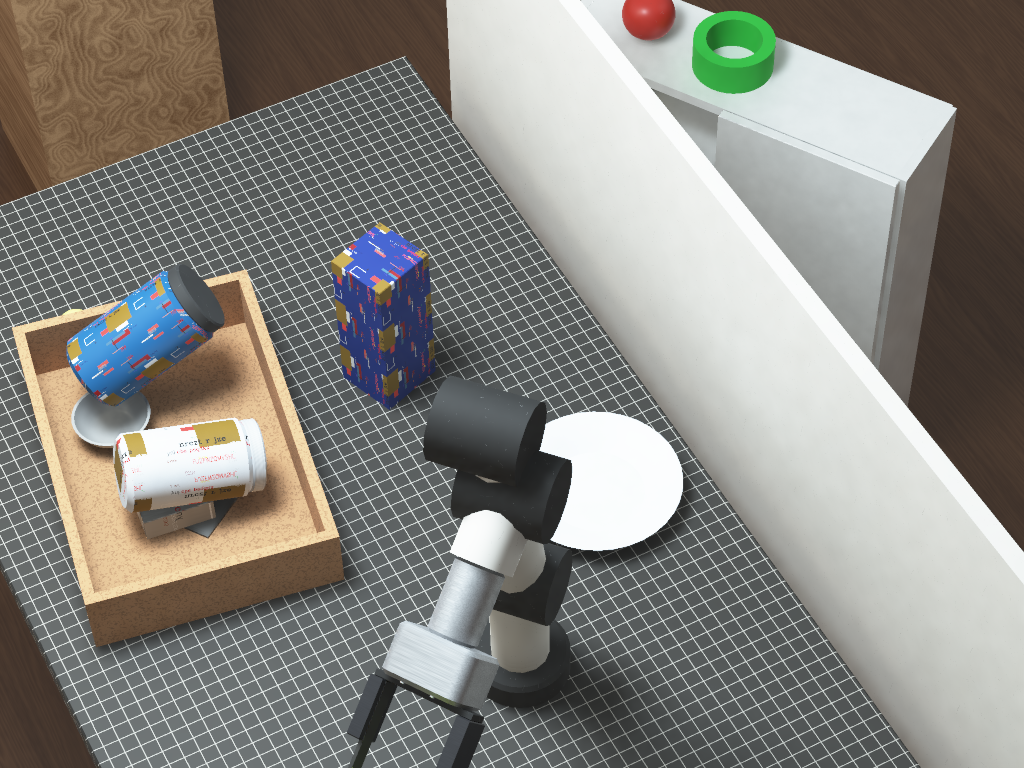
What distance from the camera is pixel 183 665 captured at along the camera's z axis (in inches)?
100.66

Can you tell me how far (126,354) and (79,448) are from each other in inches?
5.31

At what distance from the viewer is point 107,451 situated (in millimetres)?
2727

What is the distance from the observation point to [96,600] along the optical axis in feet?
8.260

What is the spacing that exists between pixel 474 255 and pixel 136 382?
438 millimetres

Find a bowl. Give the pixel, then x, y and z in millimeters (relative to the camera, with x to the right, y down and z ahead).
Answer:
(109, 419), at (-434, 38, 2750)

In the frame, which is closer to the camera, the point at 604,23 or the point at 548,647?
the point at 548,647

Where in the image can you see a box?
(384, 315)

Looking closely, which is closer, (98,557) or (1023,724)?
(1023,724)

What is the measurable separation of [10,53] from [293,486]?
1514mm

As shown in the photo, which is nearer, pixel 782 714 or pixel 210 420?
pixel 782 714

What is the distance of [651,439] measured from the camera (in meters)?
2.704

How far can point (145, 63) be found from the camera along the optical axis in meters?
3.993

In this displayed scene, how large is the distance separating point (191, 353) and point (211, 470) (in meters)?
0.248

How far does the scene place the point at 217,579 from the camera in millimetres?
2551

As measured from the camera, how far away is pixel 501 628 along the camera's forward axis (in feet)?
8.051

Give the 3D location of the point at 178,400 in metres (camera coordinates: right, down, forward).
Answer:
(-0.362, 0.018, 2.770)

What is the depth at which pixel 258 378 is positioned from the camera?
9.146 feet

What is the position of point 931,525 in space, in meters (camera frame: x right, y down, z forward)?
(0.393, 0.133, 2.391)
